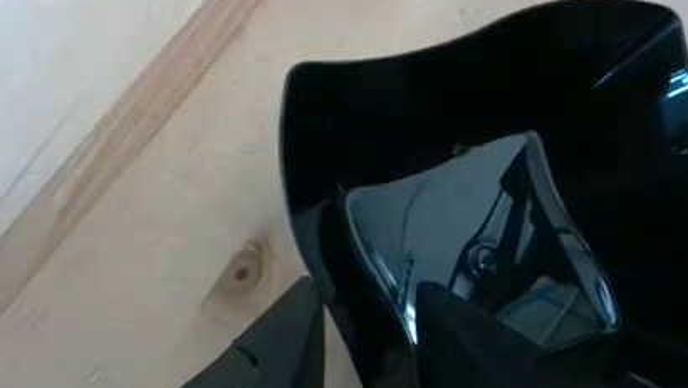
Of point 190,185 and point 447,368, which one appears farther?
point 190,185

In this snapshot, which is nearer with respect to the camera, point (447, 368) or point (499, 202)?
point (447, 368)

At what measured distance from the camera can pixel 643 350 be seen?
115 millimetres

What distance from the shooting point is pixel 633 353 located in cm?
11.5

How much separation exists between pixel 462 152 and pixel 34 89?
9.9 centimetres

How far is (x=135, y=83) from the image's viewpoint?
127 millimetres

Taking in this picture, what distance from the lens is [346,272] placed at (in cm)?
10.6

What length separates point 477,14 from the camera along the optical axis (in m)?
0.146

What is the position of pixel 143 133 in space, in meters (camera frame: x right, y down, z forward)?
(-0.046, -0.014, 0.125)

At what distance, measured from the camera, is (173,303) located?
117 mm

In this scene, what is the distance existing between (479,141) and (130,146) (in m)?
0.079

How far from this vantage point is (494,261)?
12.1 centimetres

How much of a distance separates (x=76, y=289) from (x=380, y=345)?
66 mm

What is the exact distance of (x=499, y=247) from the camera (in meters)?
0.122

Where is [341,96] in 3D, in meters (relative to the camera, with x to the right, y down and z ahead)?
(-0.001, -0.019, 0.109)

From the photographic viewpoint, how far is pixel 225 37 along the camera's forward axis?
0.133 metres

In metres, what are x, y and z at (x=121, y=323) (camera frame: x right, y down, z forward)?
(-0.048, 0.028, 0.114)

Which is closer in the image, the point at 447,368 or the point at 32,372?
the point at 447,368

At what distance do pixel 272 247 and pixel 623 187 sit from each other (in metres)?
0.079

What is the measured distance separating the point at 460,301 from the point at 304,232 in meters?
0.032

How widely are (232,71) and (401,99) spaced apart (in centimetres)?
4.4
